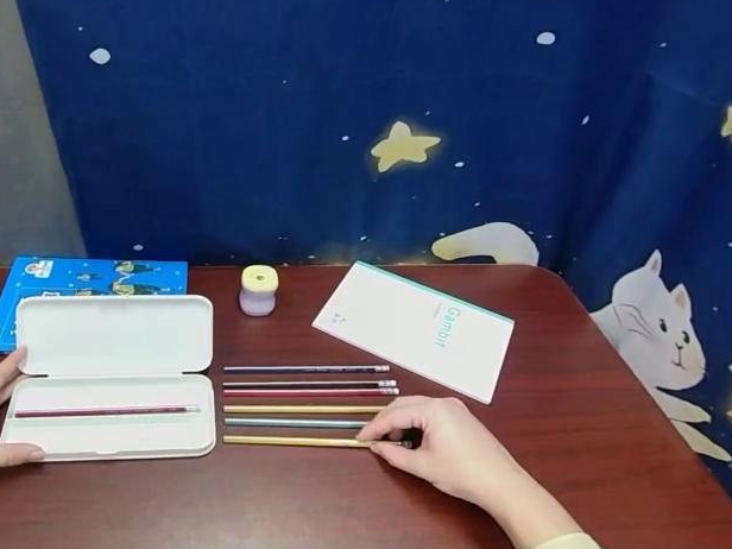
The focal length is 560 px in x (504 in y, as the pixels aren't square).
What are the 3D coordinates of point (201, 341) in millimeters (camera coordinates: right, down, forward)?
(-173, 79, 582)

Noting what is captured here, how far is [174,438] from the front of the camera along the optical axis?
0.53m

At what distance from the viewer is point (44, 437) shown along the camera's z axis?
49.2 cm

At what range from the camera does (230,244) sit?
69.0 cm

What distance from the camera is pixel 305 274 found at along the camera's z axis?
0.75 meters

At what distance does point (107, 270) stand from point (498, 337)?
1.579 feet

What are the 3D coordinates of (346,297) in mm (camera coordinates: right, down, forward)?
(-27, 32, 724)

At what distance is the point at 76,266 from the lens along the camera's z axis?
649 mm

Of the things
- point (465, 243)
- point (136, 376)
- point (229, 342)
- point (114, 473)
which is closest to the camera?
point (114, 473)

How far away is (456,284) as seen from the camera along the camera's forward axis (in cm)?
79.9

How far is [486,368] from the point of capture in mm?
692

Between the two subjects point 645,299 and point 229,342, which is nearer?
point 229,342

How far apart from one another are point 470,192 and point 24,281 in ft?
1.84

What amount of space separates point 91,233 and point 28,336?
0.17 meters

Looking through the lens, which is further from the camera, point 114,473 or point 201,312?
point 201,312

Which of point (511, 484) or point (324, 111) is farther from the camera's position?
point (324, 111)

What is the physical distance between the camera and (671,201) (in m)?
0.66

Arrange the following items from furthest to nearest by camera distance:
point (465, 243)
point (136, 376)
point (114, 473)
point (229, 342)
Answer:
point (465, 243)
point (229, 342)
point (136, 376)
point (114, 473)

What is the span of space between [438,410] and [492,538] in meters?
0.12

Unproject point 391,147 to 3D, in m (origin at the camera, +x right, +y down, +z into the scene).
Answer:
(0.028, -0.158, 0.641)

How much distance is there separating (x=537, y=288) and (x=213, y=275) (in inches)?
16.90

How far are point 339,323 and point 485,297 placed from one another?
0.700 ft

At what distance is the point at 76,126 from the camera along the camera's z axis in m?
0.51
